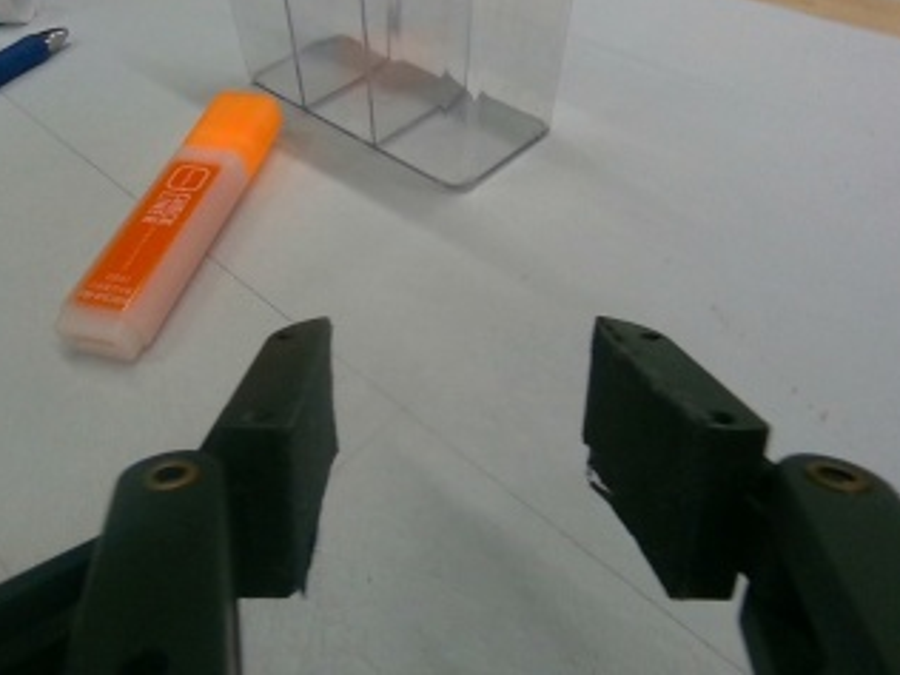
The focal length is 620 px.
Query: is the orange highlighter thinner than 5 centimeters across
True or false?
Result: True
Query: At what distance from the camera does the orange highlighter appear, in centimetres?
Result: 19.0
